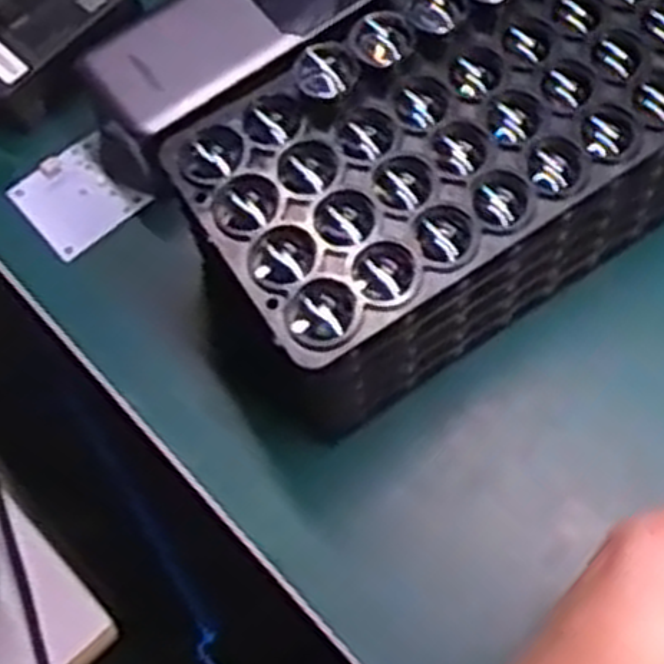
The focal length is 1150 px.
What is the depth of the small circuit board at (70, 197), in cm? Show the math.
Edges: (12, 203), (98, 132)
True size: about 4.8 cm
Size in pixels = sqrt((98 - 12)^2 + (203 - 132)^2) = 112 px
Distance from the camera = focal length * true size / size in pixels = 1150 * 4.8 / 112 = 49.3 cm
